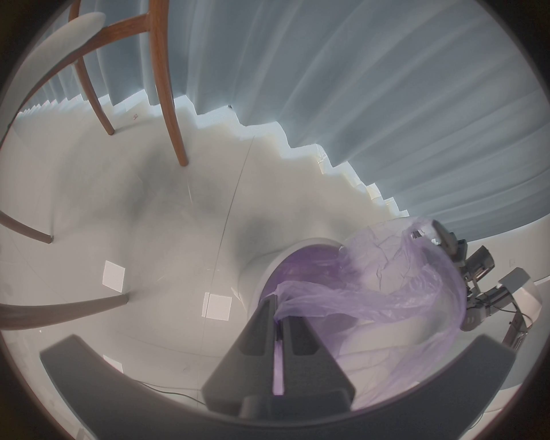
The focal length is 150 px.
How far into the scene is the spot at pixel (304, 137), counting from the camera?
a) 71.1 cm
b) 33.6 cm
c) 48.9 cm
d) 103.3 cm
c
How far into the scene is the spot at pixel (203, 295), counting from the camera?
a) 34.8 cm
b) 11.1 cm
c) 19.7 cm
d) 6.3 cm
a
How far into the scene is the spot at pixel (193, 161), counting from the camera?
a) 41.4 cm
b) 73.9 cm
a
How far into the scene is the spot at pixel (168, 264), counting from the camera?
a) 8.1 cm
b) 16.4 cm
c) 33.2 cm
c
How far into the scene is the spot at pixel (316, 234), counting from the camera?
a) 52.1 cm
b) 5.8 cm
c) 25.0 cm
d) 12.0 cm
a
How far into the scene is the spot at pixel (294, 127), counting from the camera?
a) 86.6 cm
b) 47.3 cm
b
